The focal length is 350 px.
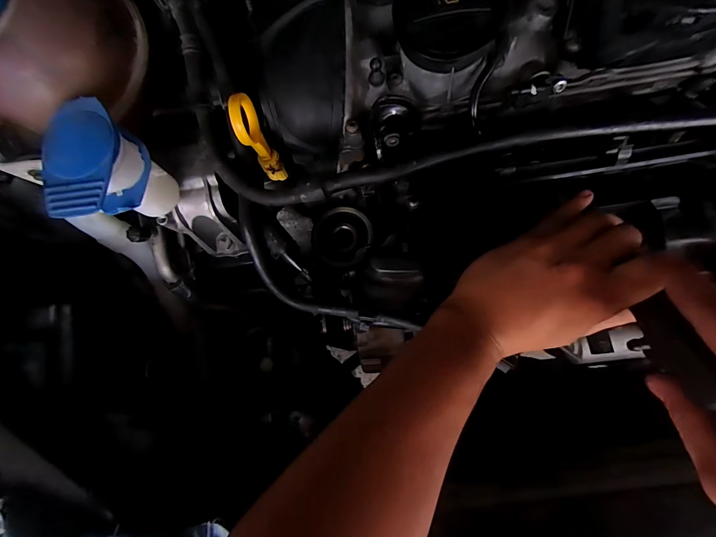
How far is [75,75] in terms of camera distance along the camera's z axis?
0.289 meters

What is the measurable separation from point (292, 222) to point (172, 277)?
6.51 inches

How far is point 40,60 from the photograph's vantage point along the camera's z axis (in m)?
0.269

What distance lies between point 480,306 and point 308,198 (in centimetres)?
16.1

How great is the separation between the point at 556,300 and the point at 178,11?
1.278 ft

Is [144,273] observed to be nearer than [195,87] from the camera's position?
No

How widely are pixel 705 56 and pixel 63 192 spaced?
0.531 m

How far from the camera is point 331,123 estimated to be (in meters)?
0.300

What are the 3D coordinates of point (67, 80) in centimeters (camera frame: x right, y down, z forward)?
(-24.2, -15.7, 28.7)

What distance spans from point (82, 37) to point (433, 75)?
28.4 centimetres

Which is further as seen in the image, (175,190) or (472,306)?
(175,190)

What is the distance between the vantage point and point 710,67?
0.297m

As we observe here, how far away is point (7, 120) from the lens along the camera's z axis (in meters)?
0.286

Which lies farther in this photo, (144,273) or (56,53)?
(144,273)

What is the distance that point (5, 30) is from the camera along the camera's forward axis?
24.7 cm

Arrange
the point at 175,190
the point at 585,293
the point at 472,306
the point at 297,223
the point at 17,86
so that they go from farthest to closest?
the point at 297,223 > the point at 175,190 > the point at 17,86 > the point at 472,306 > the point at 585,293

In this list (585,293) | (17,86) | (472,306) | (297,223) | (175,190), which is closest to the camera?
(585,293)

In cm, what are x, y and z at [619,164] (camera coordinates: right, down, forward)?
(21.1, -8.4, 27.9)

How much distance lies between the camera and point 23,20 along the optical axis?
0.826 ft

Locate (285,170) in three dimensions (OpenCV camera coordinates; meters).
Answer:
(-0.072, -0.097, 0.341)

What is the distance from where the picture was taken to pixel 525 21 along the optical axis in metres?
0.297

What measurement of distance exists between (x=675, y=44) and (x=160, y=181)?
0.451 metres

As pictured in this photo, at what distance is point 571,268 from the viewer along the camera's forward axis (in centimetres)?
20.5
